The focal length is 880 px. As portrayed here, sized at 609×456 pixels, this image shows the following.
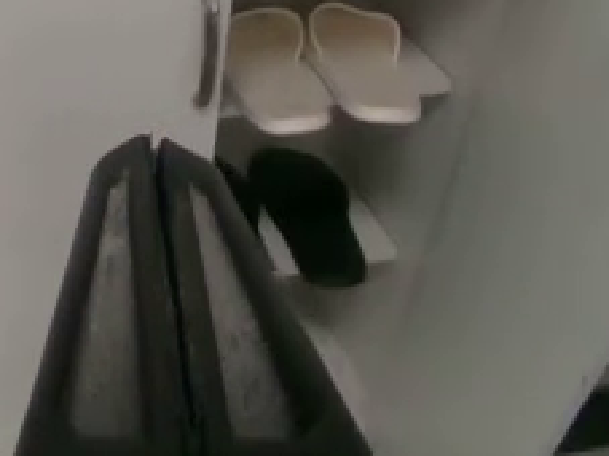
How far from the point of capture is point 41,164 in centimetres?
59.0

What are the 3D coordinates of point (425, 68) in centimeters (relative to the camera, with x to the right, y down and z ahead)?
(10.1, -14.2, 82.6)

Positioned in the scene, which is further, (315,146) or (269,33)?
(315,146)

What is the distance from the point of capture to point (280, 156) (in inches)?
38.95

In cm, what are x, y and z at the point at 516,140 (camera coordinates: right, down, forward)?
(15.7, -6.8, 74.1)

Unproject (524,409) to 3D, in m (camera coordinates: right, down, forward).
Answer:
(0.170, 0.146, 0.782)

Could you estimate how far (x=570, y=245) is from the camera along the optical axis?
702mm

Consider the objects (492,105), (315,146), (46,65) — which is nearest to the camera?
(46,65)

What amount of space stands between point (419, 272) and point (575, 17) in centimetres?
30.9

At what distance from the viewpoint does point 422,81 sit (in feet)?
2.63

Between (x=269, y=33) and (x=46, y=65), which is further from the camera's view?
(x=269, y=33)

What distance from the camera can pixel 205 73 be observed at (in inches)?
23.36

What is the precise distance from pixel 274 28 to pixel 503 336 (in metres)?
0.32

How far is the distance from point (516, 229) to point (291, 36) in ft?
0.79

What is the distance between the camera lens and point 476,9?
76.0cm

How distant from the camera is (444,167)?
32.75 inches

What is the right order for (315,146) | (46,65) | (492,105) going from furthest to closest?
(315,146)
(492,105)
(46,65)

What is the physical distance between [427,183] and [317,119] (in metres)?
0.21

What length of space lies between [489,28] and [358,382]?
45.8 cm

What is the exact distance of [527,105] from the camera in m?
0.72

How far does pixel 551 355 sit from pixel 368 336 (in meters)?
0.30

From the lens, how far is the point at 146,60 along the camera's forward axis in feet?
1.89
